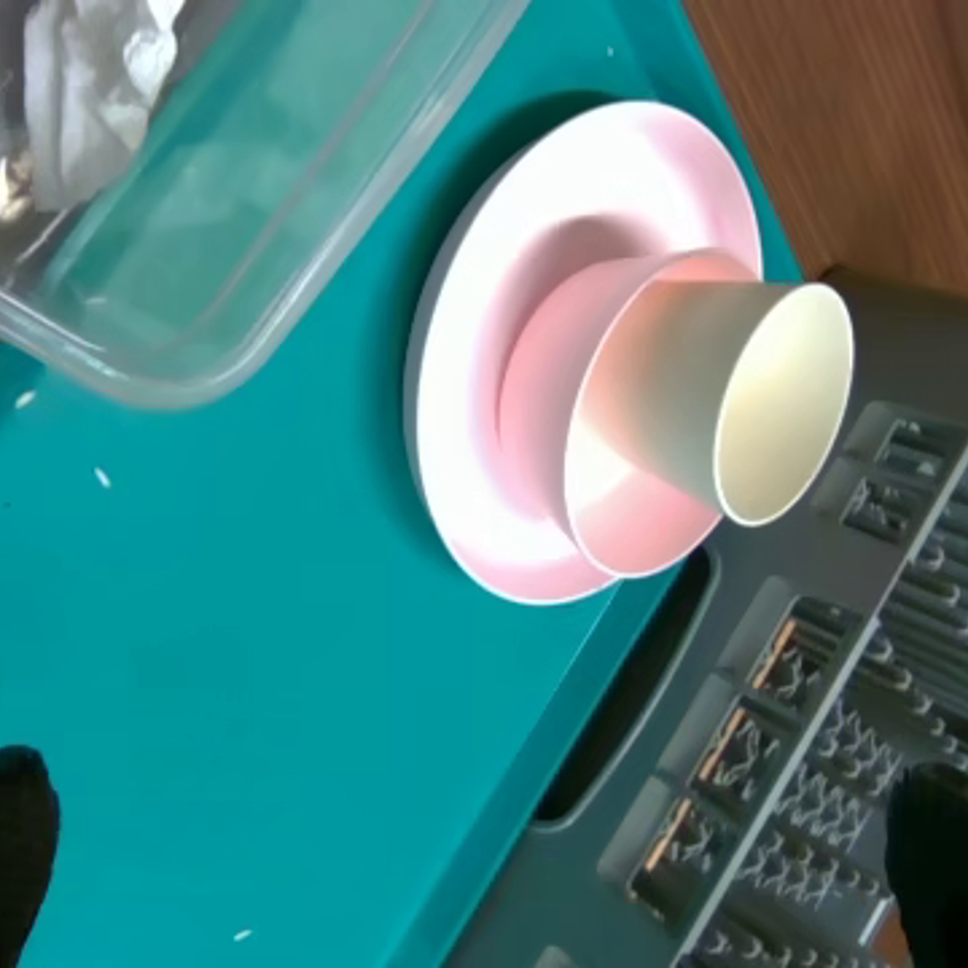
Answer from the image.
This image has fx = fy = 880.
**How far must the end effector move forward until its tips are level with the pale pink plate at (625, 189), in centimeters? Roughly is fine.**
25

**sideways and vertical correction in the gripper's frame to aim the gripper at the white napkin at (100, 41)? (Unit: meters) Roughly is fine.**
0.07 to the left / 0.08 up

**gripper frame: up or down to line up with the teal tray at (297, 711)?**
down

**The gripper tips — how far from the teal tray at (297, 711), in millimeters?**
224

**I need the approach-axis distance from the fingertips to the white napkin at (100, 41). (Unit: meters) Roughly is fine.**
0.12

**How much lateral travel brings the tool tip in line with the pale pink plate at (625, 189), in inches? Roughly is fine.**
2 to the right

